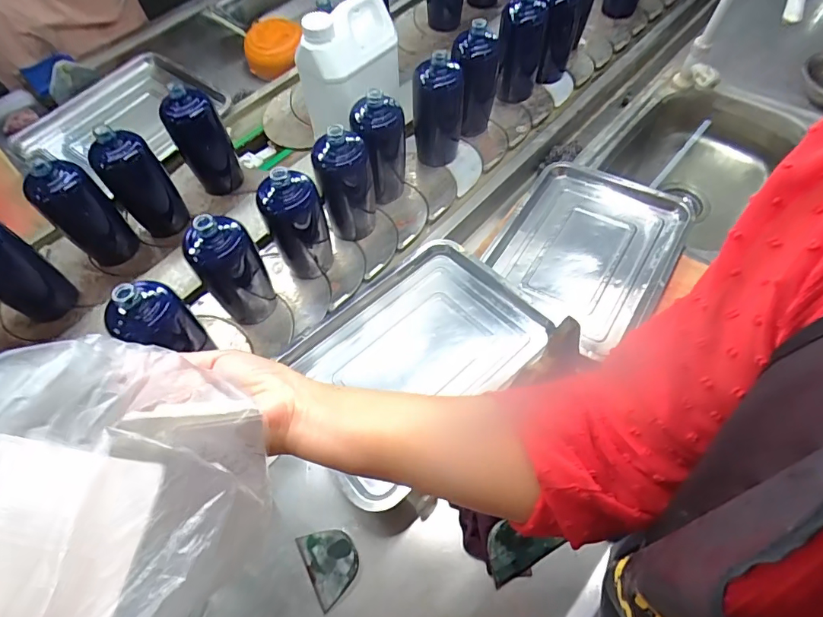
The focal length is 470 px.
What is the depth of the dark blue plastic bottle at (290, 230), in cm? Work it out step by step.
Edges: (272, 169), (324, 273)
Physical size ~ 16.9 cm
Size in the image = sqrt((324 - 272)**2 + (273 - 169)**2) = 116 px
Distance from the camera = focal length * physical size / size in the image = 470 * 16.9 / 116 = 68.5 cm
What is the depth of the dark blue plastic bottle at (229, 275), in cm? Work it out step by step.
Edges: (195, 217), (266, 318)
Physical size ~ 17.1 cm
Size in the image = sqrt((266 - 195)**2 + (318 - 217)**2) = 123 px
Distance from the camera = focal length * physical size / size in the image = 470 * 17.1 / 123 = 65.3 cm
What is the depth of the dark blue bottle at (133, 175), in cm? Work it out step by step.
Edges: (97, 126), (177, 234)
Physical size ~ 21.3 cm
Size in the image = sqrt((177 - 97)**2 + (234 - 126)**2) = 134 px
Distance from the camera = focal length * physical size / size in the image = 470 * 21.3 / 134 = 74.7 cm
